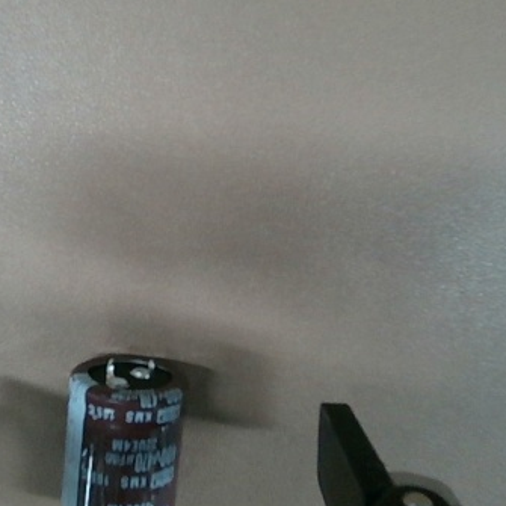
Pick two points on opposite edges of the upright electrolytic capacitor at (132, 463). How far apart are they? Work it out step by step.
Real span ≈ 2.8 cm
Edge pixels: (63, 459), (178, 466)
Apparent span = sqrt((178 - 63)^2 + (466 - 459)^2) = 115 px
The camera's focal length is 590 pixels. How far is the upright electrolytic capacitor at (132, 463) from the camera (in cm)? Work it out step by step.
Depth = focal length * real span / apparent span = 590 * 2.8 / 115 = 14.4 cm
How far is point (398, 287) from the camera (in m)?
0.16
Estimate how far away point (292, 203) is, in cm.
16.1
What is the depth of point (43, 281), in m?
0.16
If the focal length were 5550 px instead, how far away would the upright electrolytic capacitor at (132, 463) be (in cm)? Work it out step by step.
Depth = focal length * real span / apparent span = 5550 * 2.8 / 115 = 135.1 cm
